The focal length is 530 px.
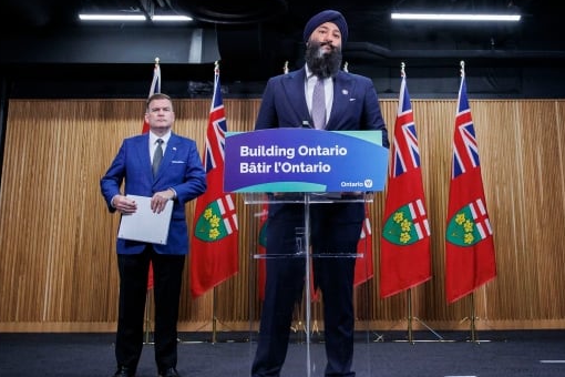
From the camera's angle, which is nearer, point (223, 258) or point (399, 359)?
point (399, 359)

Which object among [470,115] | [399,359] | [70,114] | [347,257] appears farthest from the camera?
[70,114]

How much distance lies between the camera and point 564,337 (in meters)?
4.64

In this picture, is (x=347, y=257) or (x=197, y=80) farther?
(x=197, y=80)

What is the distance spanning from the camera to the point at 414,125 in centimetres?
528

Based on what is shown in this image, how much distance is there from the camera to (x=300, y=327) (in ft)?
5.61

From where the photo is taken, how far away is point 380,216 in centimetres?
549

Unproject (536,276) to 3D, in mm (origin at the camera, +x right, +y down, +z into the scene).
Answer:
(2672, 924, 5475)

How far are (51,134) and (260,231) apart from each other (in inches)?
195

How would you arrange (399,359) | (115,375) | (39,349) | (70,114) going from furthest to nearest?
(70,114) → (39,349) → (399,359) → (115,375)

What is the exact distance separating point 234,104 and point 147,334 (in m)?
2.62

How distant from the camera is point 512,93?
589cm

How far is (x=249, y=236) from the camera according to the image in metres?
1.78

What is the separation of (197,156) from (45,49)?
3677 millimetres

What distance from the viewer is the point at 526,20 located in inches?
238

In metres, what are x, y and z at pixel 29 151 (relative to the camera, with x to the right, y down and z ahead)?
(-2.77, -0.41, 5.96)

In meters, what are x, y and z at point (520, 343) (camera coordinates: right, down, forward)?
(1.95, 1.27, 4.30)

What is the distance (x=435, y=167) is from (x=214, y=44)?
2.73 meters

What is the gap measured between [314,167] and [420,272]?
11.0 feet

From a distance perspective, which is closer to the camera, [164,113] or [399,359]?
[164,113]

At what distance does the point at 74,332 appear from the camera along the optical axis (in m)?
5.56

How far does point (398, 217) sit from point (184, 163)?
2438mm

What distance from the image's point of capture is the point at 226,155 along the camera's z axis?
1.58 meters
